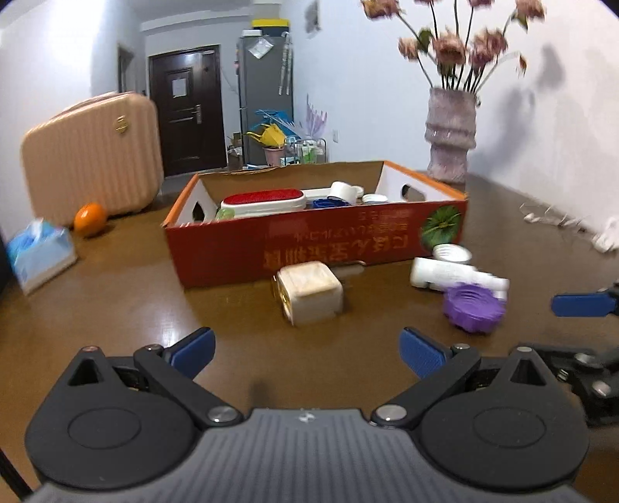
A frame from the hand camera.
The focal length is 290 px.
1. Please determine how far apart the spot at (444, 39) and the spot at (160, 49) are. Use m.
4.8
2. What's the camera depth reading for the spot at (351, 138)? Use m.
1.6
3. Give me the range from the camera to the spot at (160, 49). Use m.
3.2
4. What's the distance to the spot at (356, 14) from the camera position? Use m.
1.2
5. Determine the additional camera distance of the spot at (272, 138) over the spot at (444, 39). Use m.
2.1
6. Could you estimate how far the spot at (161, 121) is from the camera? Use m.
3.8
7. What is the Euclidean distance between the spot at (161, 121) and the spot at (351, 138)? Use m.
3.7
